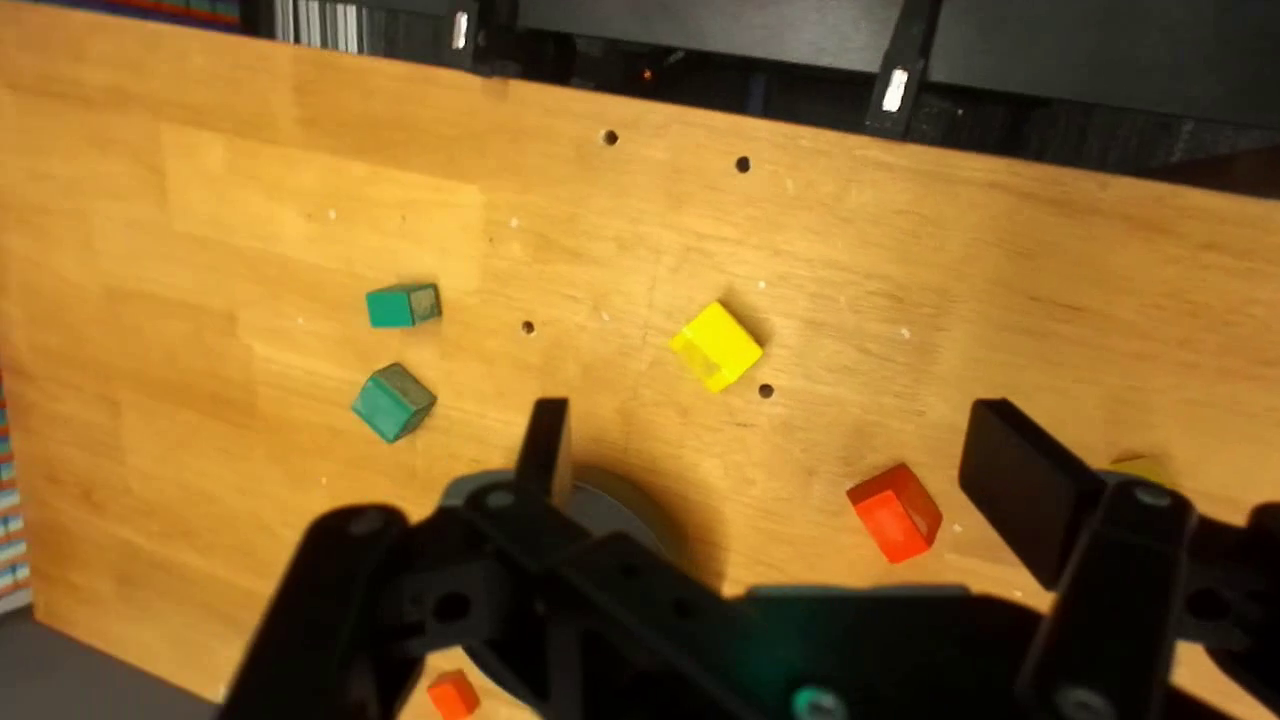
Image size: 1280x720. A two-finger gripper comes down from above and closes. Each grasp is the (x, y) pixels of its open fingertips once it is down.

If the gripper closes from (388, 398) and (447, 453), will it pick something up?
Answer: No

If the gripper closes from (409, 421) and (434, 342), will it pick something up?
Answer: No

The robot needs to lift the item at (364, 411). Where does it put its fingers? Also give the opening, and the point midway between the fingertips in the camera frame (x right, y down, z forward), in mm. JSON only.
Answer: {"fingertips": [[356, 362], [439, 447]], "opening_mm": 86, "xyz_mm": [-176, 29, 526]}

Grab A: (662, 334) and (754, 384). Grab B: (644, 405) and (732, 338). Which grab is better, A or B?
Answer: A

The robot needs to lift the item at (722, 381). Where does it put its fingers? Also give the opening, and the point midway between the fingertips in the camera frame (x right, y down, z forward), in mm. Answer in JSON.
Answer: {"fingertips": [[687, 301], [757, 379]], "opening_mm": 62, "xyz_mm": [46, -14, 429]}

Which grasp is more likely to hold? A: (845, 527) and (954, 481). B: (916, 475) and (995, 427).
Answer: A

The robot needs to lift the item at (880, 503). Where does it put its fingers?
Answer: [[829, 501], [959, 514]]

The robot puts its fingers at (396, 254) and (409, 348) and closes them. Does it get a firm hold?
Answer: Yes

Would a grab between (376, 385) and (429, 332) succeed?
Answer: No

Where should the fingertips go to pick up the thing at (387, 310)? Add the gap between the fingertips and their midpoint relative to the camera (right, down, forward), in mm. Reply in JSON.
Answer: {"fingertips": [[407, 268], [419, 333]], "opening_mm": 45, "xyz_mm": [-155, -43, 496]}

